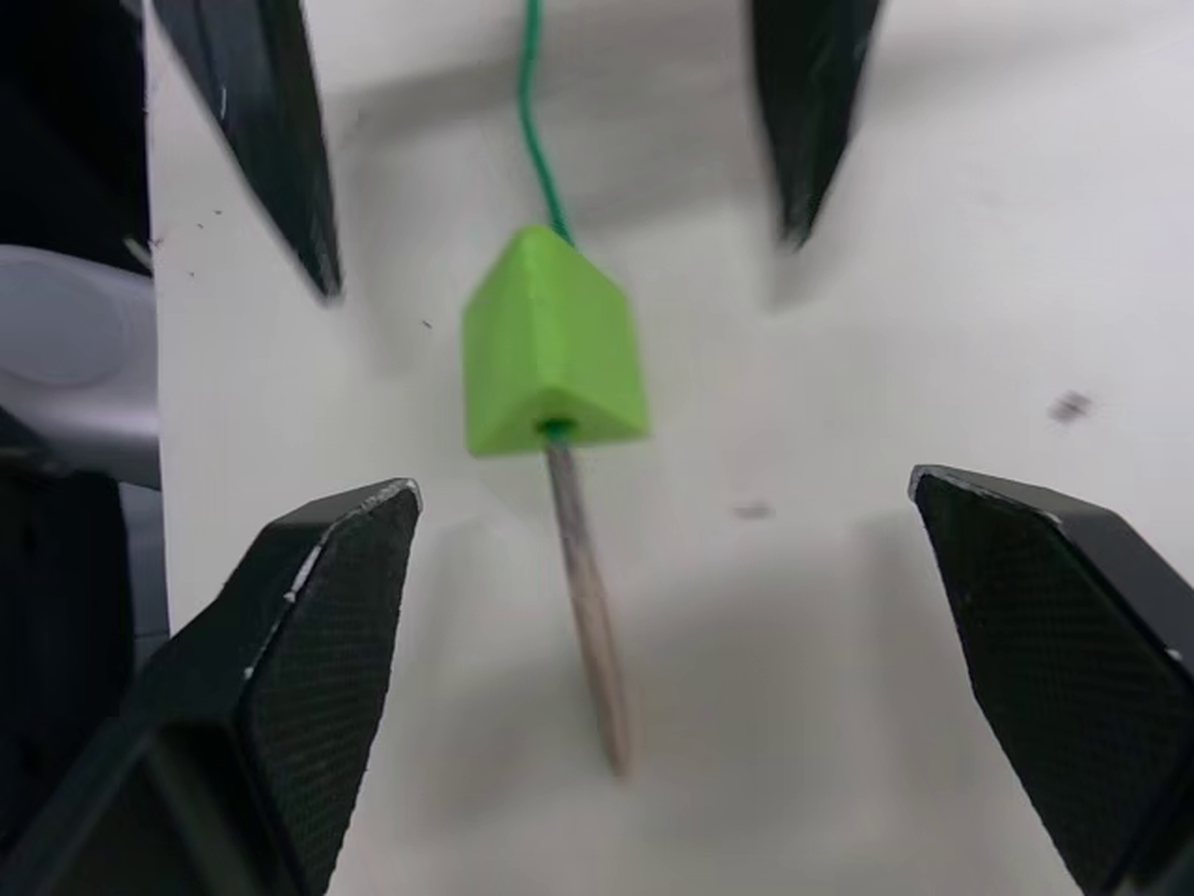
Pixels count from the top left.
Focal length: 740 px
I'm curious how wide the light green block at pixel (549, 325) is. -> 3.2 centimeters
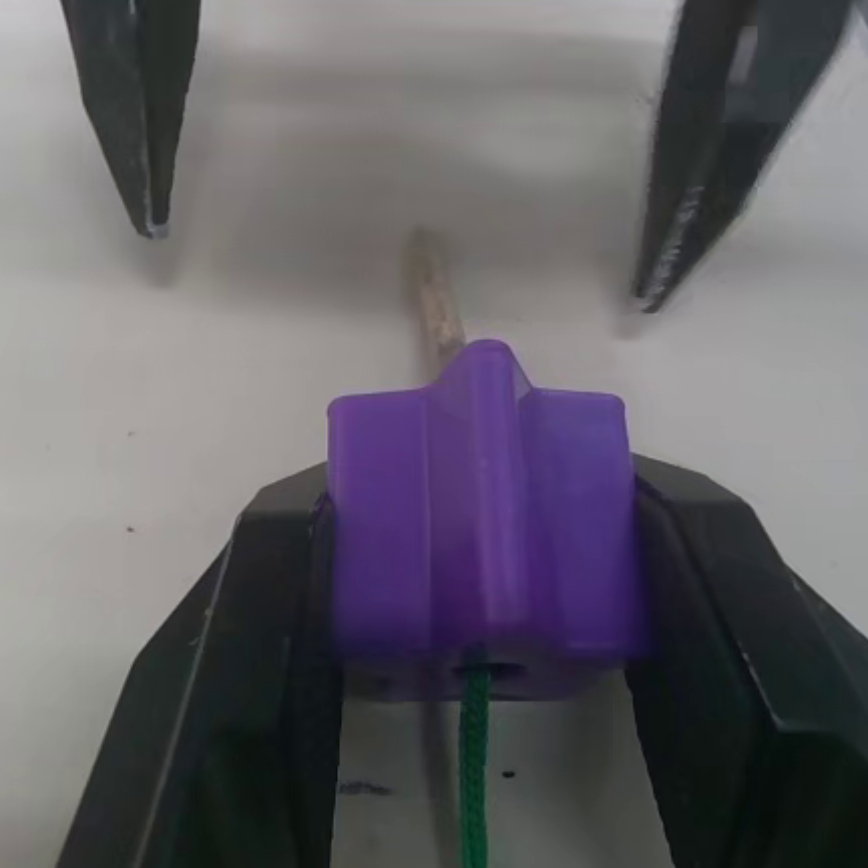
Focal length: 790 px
I'm curious how wide the purple block at pixel (481, 487) is. -> 3.0 centimeters
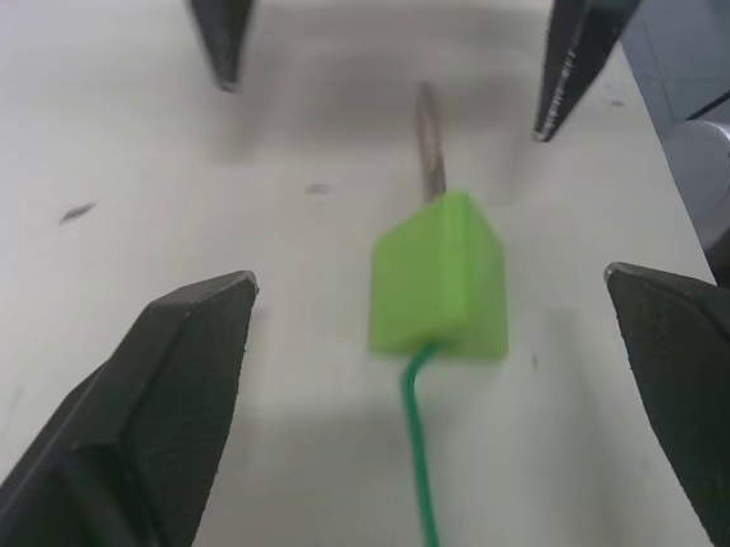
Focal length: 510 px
I'm curious how wide the green block at pixel (439, 281) is. -> 3.1 centimeters
